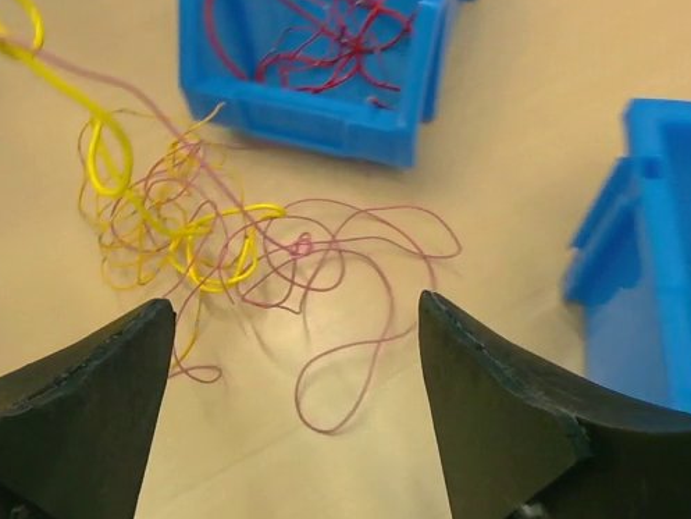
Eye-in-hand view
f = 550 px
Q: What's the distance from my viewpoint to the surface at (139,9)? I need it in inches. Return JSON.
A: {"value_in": 18.2}
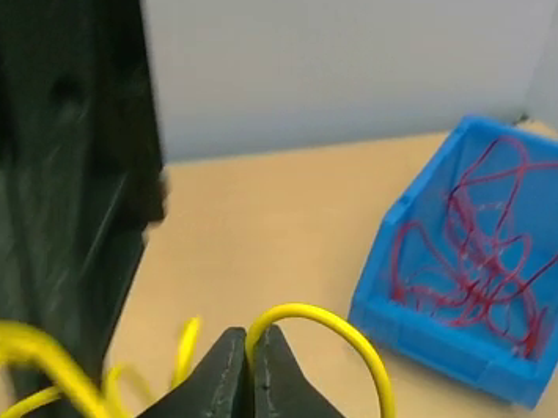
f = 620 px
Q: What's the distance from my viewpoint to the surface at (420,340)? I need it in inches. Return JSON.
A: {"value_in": 18.0}
